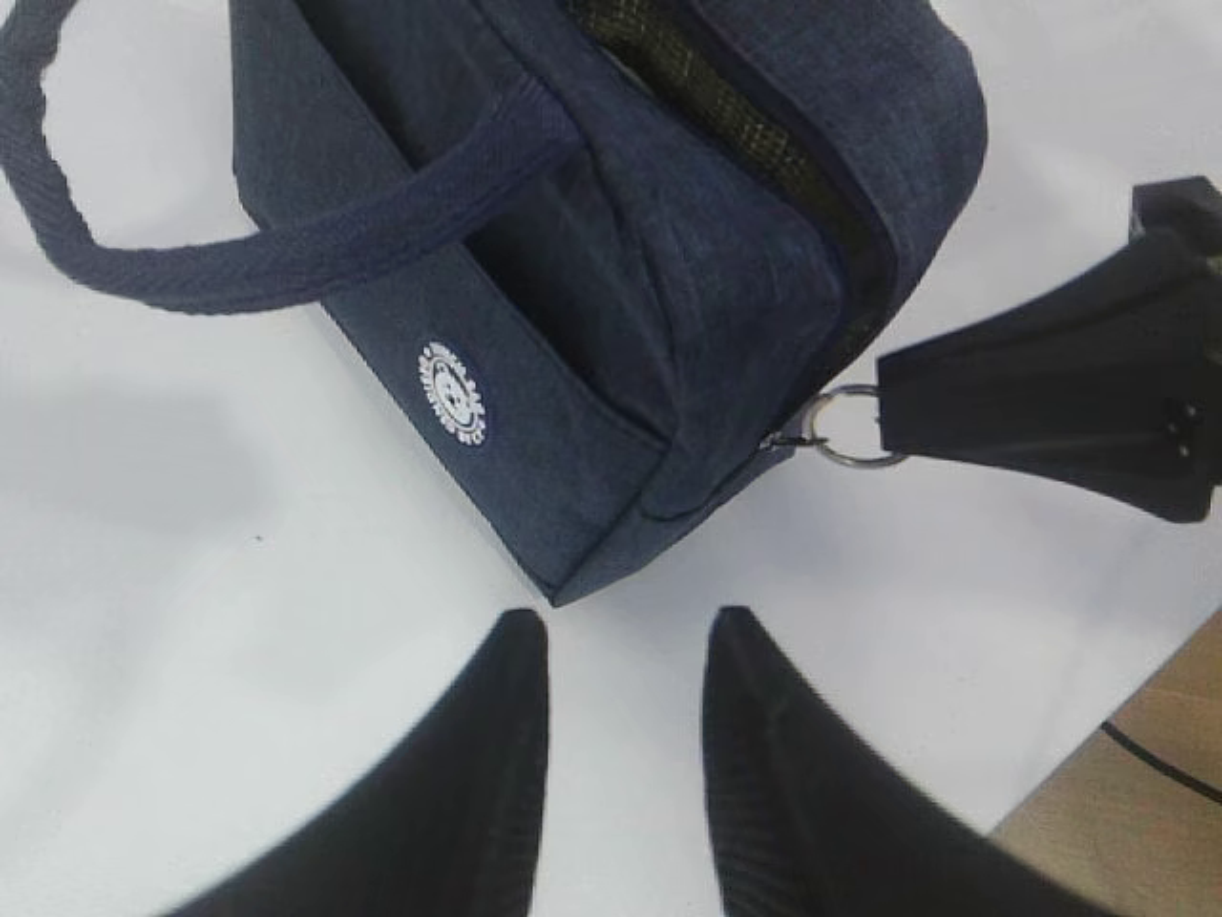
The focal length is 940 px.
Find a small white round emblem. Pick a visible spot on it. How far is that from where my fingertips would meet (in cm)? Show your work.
Where the fingertips would meet: at (633, 704), depth ≈ 12.0 cm
Small white round emblem: at (451, 390), depth ≈ 27.5 cm
Forward = object depth - fingertip depth = 27.5 - 12.0 = 15.5 cm
Right of the fingertips ≈ -5.0 cm
Down from the fingertips ≈ -4.6 cm
Distance = sqrt(forward^2 + right^2 + down^2) = sqrt(15.5^2 + (-5.0)^2 + (-4.6)^2) = 16.9 cm
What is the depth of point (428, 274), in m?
0.248
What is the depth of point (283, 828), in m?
0.295
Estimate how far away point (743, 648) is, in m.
0.103
